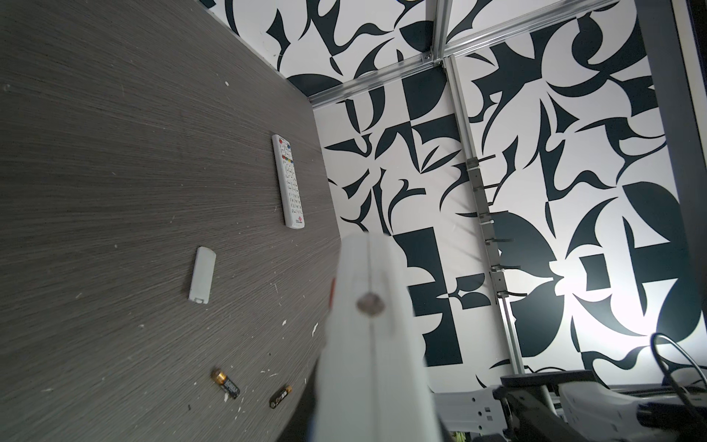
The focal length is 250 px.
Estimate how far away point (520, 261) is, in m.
0.750
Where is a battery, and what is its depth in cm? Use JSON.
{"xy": [219, 376], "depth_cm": 28.2}
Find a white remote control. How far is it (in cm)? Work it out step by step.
Pixel: (281, 144)
Opposite edges: (281, 137), (295, 228)
Apparent span = sqrt((295 - 281)^2 + (228 - 137)^2) = 92 px
Actual span: about 18.4 cm
Depth = focal length * actual span / apparent span = 250 * 18.4 / 92 = 50.0 cm
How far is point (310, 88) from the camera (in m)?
0.784
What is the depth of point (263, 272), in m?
0.401
